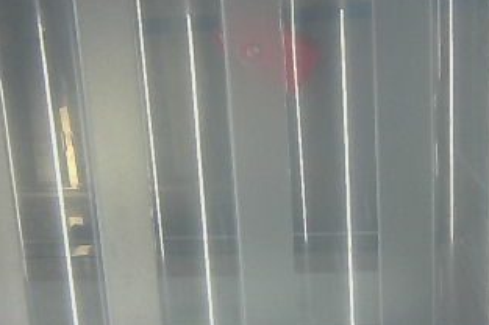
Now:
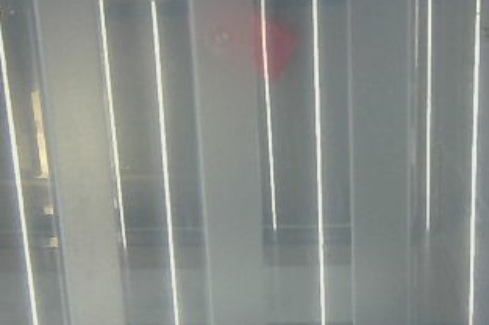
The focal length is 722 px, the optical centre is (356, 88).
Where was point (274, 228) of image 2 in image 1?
[304, 236]
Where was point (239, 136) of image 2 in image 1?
[270, 145]
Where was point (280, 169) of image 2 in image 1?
[309, 177]
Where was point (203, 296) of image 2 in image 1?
[236, 300]
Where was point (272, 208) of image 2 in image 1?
[301, 214]
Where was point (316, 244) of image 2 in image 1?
[343, 248]
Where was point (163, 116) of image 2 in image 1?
[197, 127]
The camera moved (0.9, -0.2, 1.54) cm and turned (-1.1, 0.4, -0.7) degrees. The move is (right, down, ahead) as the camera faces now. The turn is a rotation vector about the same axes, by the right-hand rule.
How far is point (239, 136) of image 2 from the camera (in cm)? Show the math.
Same point in image 1: (270, 145)
Lens distortion: small
Without the rotation = (270, 145) rotated by (1.1, -0.4, 0.7) degrees = (264, 130)
Shift in x = 264 - 239 = 25 px
Pixels from centre = 264 - 356 = -92 px
Depth = (focal length * move right - pixels from centre * move ahead) / shift = (722 * 0.9 - (-92) * 1.54) / 25 = (649.8 - (-141.68)) / 25 = 791.48 / 25 = 31.7 cm
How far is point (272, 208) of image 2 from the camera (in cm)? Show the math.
Same point in image 1: (301, 214)
Lens distortion: small
Without the rotation = (301, 214) rotated by (1.1, -0.4, 0.7) degrees = (295, 199)
Shift in x = 295 - 272 = 23 px
Pixels from centre = 295 - 356 = -61 px
Depth = (focal length * move right - pixels from centre * move ahead) / shift = (722 * 0.9 - (-61) * 1.54) / 23 = (649.8 - (-93.94)) / 23 = 743.74 / 23 = 32.3 cm
